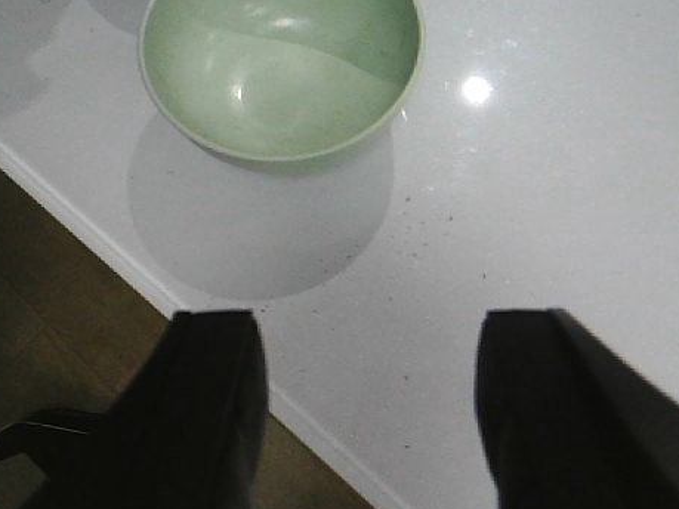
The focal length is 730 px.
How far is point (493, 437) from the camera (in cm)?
10.3
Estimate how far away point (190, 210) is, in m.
0.369
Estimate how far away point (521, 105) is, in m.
0.394
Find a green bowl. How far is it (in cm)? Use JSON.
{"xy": [284, 31], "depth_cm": 40.6}
